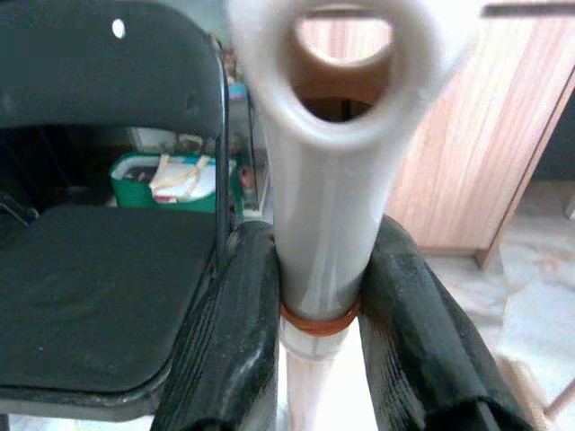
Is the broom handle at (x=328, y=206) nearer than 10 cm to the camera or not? Yes.
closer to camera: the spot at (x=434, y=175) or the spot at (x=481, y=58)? The spot at (x=481, y=58).
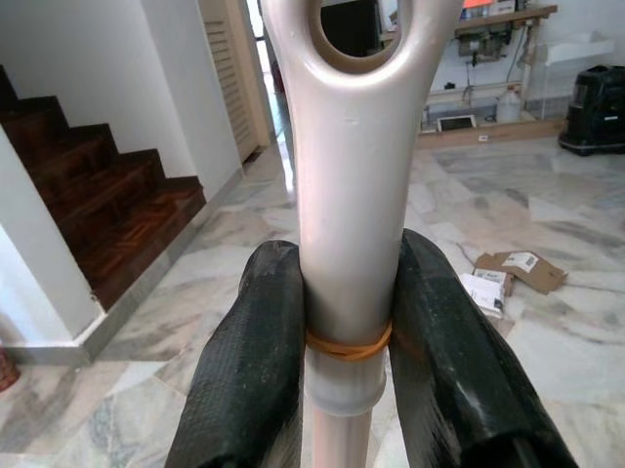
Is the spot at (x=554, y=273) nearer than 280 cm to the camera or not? Yes.
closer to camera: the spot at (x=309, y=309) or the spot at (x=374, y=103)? The spot at (x=374, y=103).
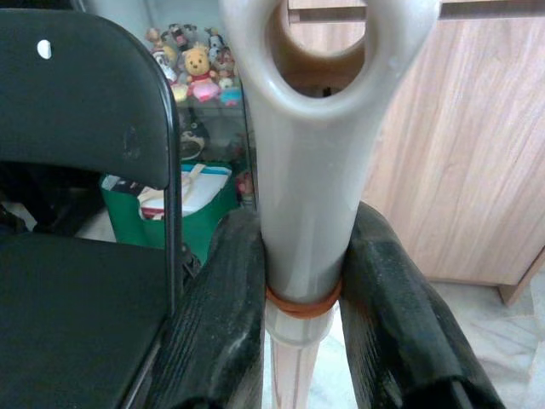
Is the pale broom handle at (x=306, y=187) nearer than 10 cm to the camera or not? Yes.
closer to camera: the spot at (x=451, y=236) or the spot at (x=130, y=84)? The spot at (x=130, y=84).
